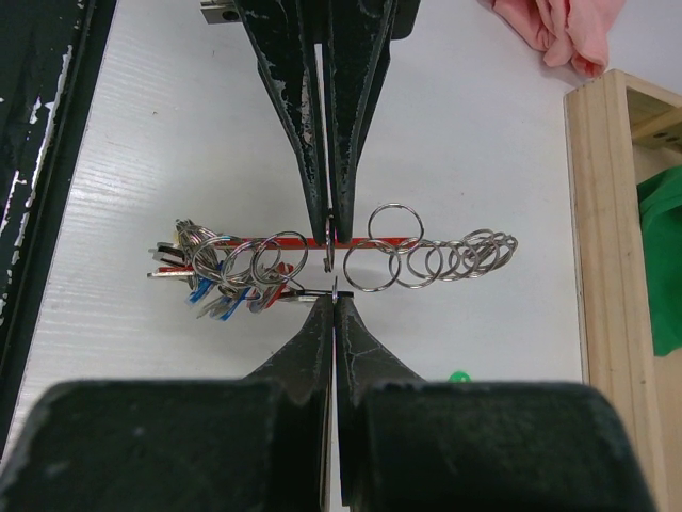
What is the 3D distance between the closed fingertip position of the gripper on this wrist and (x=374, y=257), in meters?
0.149

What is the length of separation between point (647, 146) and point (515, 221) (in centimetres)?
22.3

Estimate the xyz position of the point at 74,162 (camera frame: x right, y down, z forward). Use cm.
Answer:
(-14.6, -5.2, 22.6)

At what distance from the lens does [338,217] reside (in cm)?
14.2

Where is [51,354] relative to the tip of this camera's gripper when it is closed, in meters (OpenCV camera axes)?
(-0.145, 0.032, 0.060)

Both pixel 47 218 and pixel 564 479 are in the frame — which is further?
pixel 47 218

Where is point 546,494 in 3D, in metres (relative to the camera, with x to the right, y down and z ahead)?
(0.014, 0.017, 0.029)

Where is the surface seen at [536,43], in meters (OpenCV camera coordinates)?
(0.188, -0.206, 0.396)

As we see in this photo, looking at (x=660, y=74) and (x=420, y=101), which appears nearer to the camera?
(x=420, y=101)

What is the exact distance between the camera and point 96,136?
0.232m

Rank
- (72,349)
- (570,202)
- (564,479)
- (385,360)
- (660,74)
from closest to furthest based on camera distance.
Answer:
(564,479) → (385,360) → (72,349) → (570,202) → (660,74)

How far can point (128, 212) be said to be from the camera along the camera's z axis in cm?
23.3

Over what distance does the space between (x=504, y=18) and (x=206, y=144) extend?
31.4cm

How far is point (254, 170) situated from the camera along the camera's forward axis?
0.268 metres

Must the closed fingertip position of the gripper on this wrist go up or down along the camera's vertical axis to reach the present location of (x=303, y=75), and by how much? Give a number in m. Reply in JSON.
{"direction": "up", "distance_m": 0.067}

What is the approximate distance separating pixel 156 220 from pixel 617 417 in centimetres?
24.5

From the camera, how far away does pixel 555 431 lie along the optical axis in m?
0.031

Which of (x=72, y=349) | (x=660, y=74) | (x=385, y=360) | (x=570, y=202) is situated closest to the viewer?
(x=385, y=360)

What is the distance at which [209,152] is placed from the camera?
0.257 meters

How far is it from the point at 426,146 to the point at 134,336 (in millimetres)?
247

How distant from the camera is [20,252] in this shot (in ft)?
0.686

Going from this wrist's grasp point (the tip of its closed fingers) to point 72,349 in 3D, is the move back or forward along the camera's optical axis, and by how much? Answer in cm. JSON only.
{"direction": "forward", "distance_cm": 6.3}

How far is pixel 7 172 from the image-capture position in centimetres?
21.1

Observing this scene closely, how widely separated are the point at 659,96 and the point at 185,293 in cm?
45.6

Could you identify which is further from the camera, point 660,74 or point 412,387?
point 660,74

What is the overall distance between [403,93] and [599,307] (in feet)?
0.819

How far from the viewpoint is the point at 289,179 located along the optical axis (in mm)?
277
